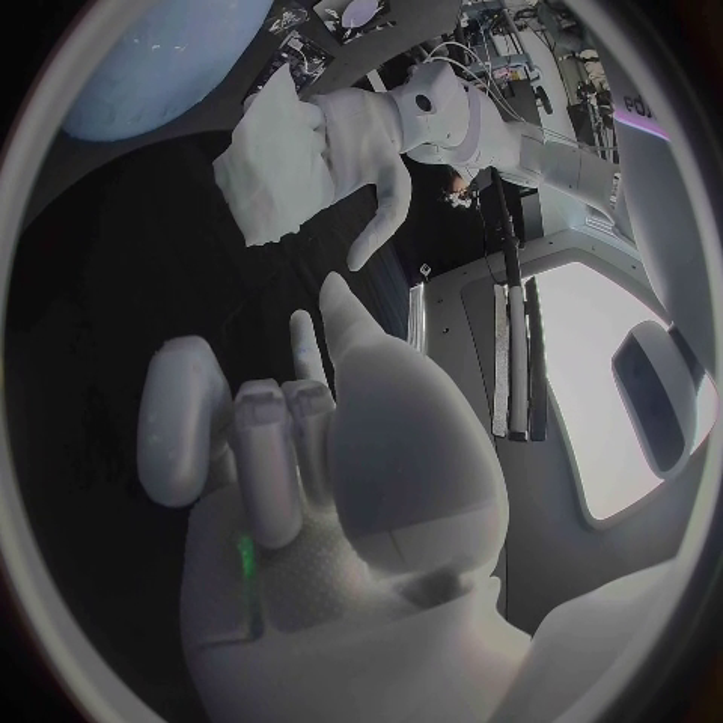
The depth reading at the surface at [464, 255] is 2.75 m.
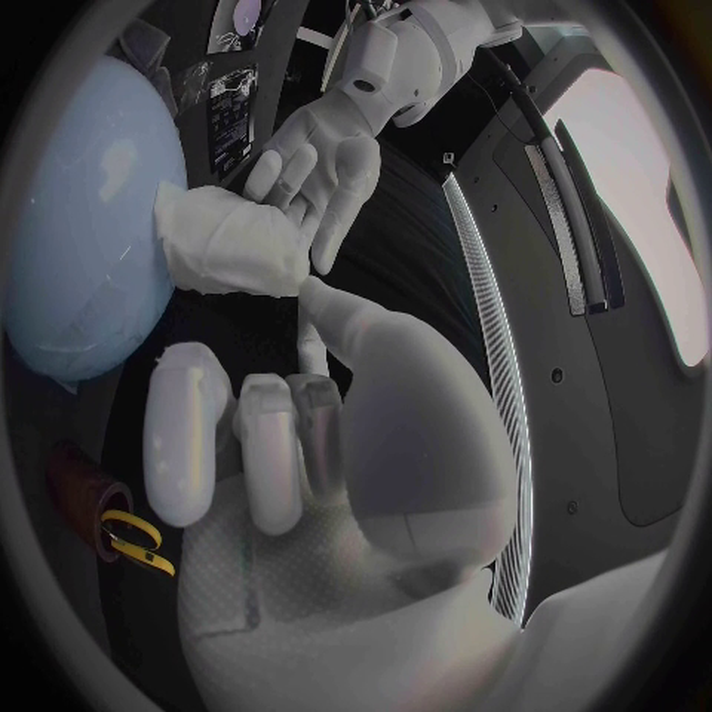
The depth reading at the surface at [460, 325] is 1.35 m.
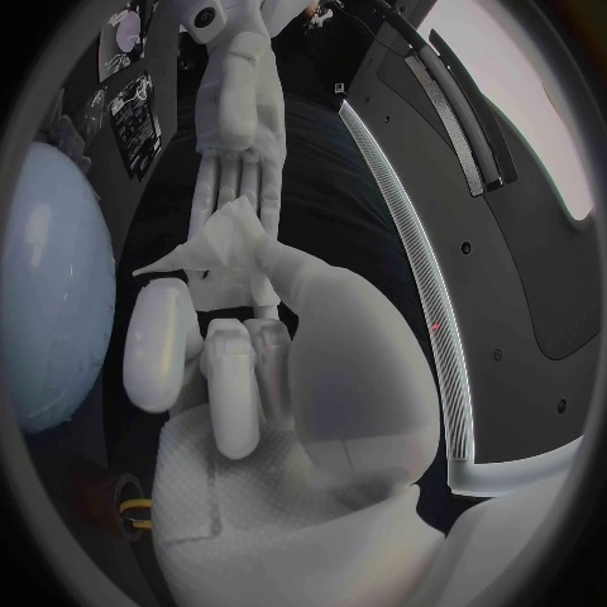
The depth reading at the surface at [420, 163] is 1.18 m.
